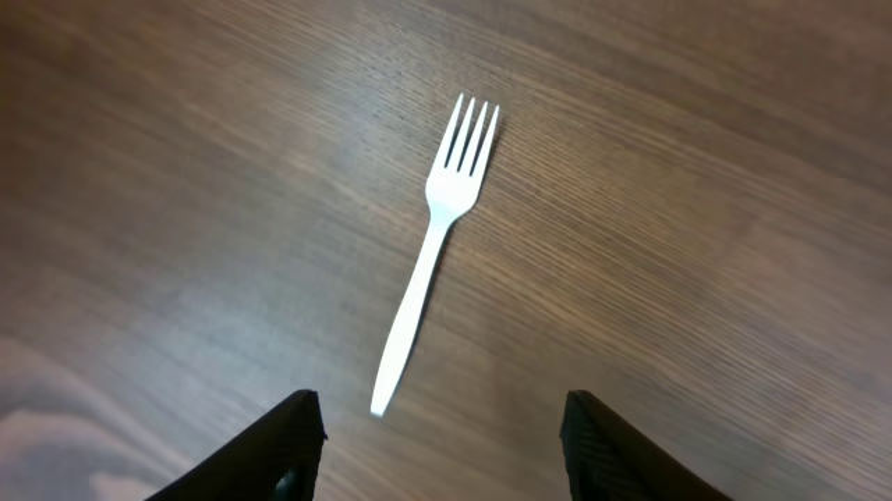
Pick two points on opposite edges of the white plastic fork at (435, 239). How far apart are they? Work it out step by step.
Actual span ≈ 16.5 cm
Opposite edges: (377, 415), (470, 136)
Span in pixels = √((470 − 377)² + (415 − 136)²) = 294 px
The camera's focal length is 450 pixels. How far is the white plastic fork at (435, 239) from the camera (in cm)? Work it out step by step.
Depth = focal length × actual span ÷ span in pixels = 450 × 16.5 ÷ 294 = 25.3 cm
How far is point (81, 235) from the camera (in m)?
0.267
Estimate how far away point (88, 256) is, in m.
0.268
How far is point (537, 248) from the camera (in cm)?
24.2
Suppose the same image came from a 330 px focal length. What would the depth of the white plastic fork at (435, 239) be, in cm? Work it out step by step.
Depth = focal length × actual span ÷ span in pixels = 330 × 16.5 ÷ 294 = 18.5 cm
